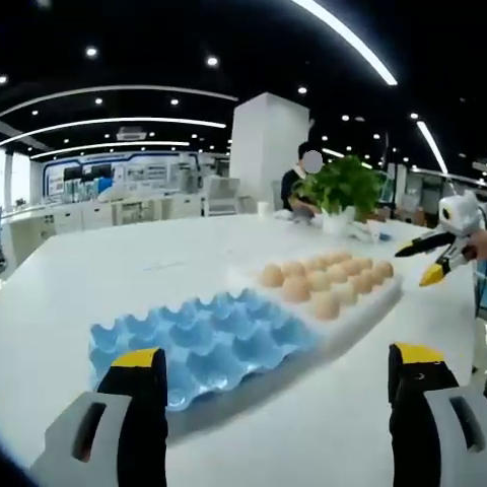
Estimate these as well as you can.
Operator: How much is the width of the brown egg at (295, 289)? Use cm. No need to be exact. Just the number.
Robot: 4
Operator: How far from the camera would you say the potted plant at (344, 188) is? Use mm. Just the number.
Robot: 753
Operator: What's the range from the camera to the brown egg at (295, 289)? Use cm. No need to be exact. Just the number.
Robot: 30
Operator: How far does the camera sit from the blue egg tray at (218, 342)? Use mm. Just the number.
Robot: 192
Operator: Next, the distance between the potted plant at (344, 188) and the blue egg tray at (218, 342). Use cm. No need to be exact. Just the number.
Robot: 72
